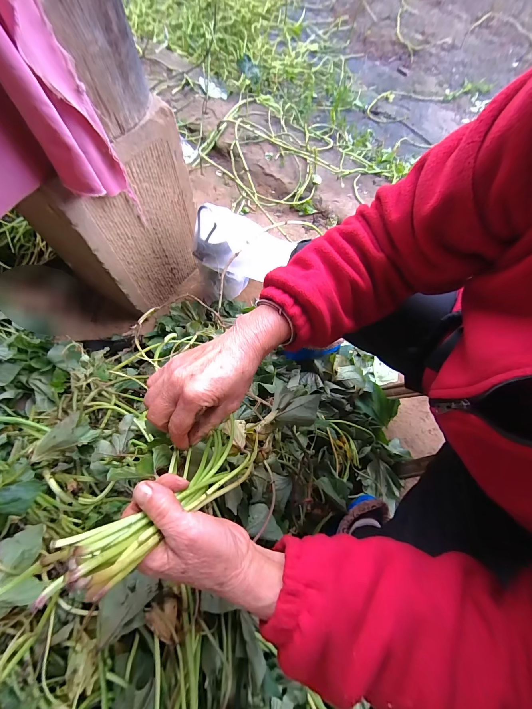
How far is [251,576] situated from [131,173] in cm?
58.3

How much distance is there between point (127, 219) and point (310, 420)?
0.488 m

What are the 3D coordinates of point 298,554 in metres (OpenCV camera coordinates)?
(0.025, 0.155, 0.220)

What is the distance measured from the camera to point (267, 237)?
1.962 ft

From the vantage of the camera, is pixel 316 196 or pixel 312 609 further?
pixel 316 196

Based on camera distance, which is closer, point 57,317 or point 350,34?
point 57,317

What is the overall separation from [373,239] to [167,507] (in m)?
0.288

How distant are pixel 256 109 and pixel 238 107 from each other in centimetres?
6.8

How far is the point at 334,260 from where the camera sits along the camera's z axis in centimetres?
27.2

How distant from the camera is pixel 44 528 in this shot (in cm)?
35.5

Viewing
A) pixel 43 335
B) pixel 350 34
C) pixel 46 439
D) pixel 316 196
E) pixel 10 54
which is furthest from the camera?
pixel 350 34

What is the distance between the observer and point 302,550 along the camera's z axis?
223 mm

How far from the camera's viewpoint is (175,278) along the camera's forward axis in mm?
751

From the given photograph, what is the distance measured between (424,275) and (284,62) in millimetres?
2053

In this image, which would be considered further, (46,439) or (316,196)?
(316,196)

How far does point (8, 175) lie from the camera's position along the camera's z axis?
35.8 cm

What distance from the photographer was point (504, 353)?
0.179 metres

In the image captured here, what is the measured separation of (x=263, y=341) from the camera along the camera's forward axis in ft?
0.864

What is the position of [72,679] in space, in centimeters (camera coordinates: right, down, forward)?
(-21.9, 36.8, 32.0)

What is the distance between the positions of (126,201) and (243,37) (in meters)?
1.823

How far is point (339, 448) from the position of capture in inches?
25.75

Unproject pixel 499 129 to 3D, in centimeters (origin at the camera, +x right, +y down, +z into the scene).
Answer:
(14.7, -14.2, 17.8)

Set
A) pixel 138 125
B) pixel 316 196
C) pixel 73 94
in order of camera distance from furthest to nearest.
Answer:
pixel 316 196 → pixel 138 125 → pixel 73 94
